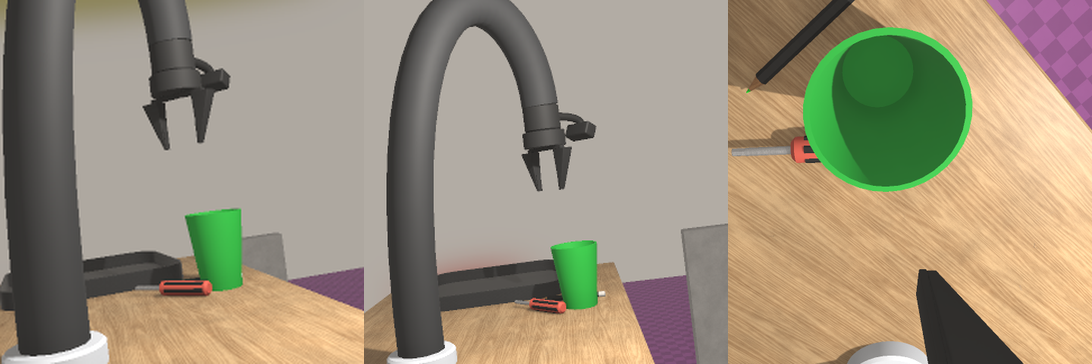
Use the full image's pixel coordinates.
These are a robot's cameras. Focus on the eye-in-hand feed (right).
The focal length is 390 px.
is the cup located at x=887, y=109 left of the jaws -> no
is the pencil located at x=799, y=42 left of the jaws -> yes
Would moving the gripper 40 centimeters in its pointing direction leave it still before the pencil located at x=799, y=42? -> no
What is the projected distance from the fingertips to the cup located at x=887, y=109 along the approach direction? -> That'd be 18.8 centimeters.
